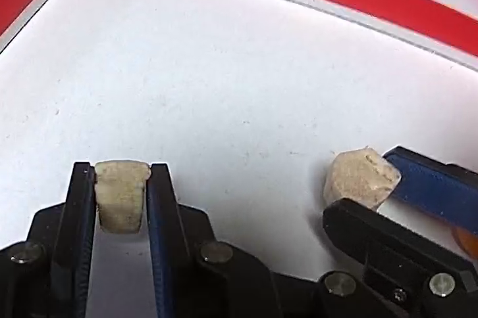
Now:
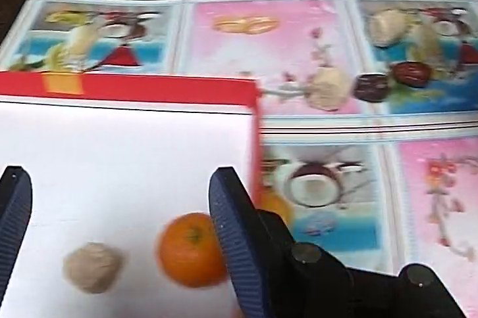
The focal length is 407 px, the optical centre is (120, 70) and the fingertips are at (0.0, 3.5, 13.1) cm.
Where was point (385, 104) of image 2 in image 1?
out of view
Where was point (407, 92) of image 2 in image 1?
out of view
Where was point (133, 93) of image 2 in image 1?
[394, 13]
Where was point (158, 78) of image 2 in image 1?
[428, 4]
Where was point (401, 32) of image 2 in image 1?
out of view
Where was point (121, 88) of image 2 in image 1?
[382, 2]
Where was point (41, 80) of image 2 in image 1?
out of view
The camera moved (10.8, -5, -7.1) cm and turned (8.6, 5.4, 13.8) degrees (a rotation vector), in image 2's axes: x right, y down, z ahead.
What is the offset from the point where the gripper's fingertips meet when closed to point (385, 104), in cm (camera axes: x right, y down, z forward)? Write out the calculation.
In image 1: out of view, so can't triangulate
Estimated depth ~ 23.3 cm
Right of the camera ~ 17.9 cm
Down from the camera ~ 2.3 cm
Offset = (right, down, depth) - fingertips = (17.9, 2.3, 23.3) - (0.0, 3.5, 13.1) = (17.9, -1.2, 10.2) cm
Between the fingers? no
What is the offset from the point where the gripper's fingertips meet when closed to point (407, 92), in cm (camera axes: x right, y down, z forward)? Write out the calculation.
In image 1: out of view, so can't triangulate
Estimated depth ~ 23.3 cm
Right of the camera ~ 20.1 cm
Down from the camera ~ 1.6 cm
Offset = (right, down, depth) - fingertips = (20.1, 1.6, 23.3) - (0.0, 3.5, 13.1) = (20.1, -1.9, 10.2) cm
Between the fingers? no
